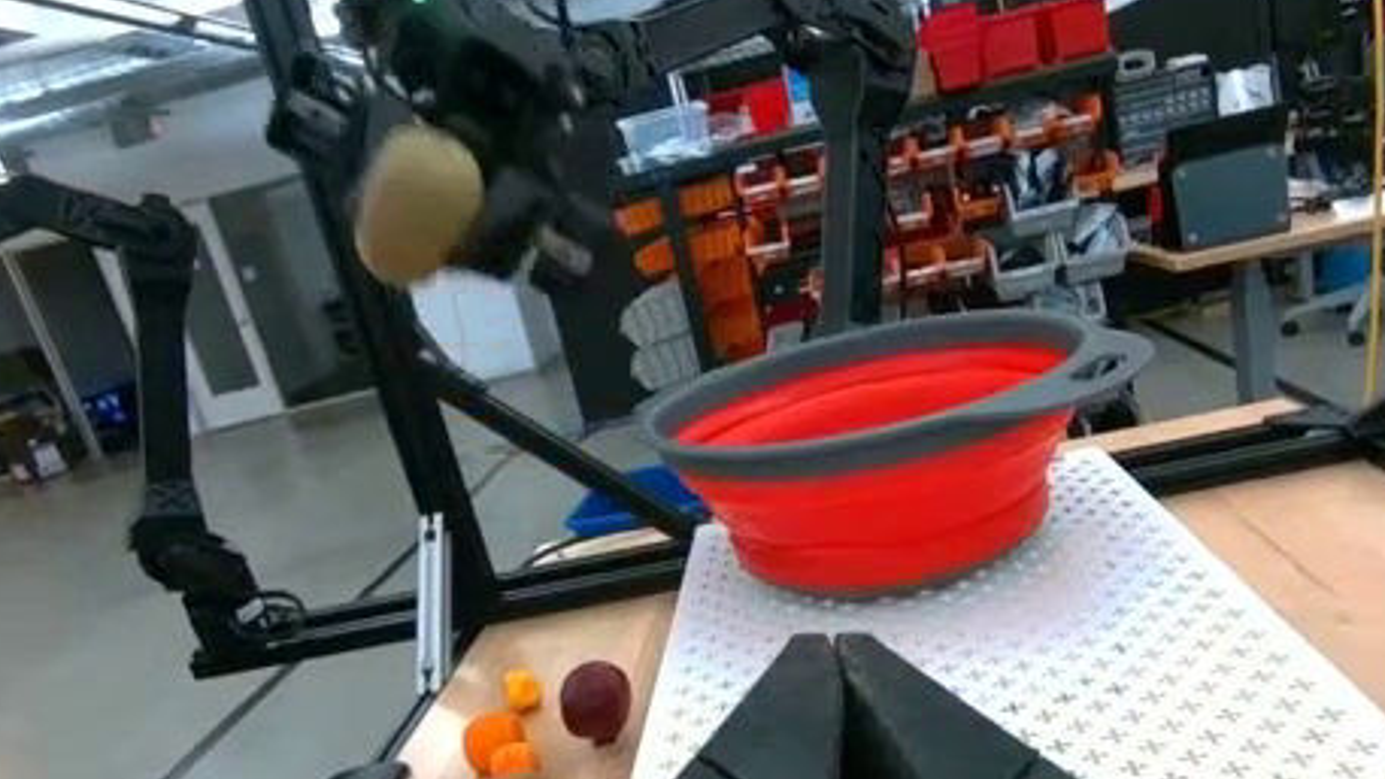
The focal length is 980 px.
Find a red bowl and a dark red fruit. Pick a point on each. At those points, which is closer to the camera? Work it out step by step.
Red bowl: pixel (865, 444), depth ≈ 33.7 cm
Dark red fruit: pixel (595, 695), depth ≈ 60.0 cm
Compare the depths: 33.7 < 60.0
Closer: red bowl
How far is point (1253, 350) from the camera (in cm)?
271.5
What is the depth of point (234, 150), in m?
5.612
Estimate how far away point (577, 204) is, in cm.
52.8
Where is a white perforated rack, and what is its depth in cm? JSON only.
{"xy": [1107, 641], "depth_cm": 33.2}
